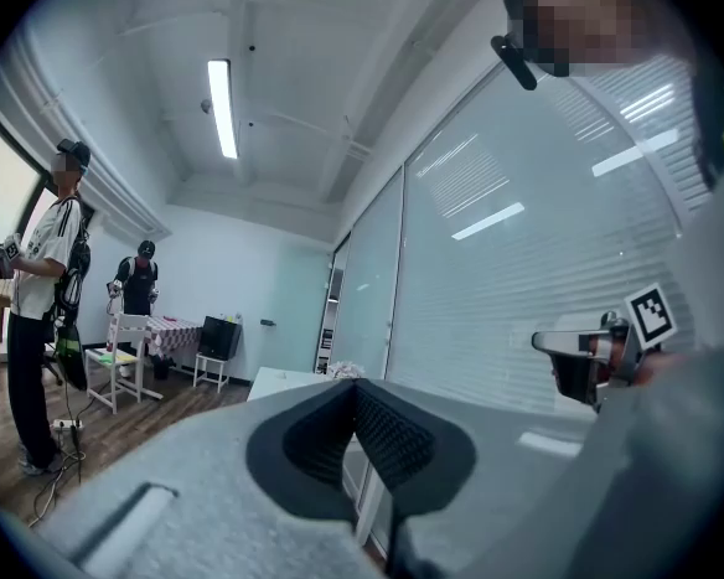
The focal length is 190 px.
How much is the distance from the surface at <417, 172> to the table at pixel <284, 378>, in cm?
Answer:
Around 157.9 centimetres.
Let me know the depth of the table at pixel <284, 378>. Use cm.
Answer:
Around 104.3 centimetres.
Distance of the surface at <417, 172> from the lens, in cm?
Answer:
Around 110.3 centimetres.
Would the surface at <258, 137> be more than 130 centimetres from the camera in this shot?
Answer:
Yes.
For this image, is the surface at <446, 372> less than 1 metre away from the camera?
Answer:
Yes.
